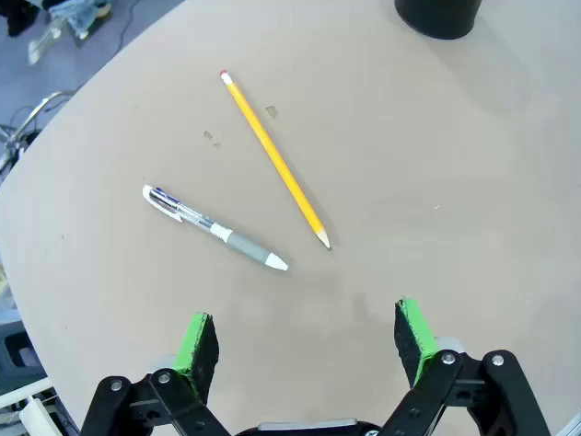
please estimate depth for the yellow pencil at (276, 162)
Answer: 25.5 centimetres
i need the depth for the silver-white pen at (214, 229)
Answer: 25.5 centimetres
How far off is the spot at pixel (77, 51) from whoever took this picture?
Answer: 145.8 centimetres
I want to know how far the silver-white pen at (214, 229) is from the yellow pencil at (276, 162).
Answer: 7.1 centimetres
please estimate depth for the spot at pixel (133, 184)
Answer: 28.1 centimetres
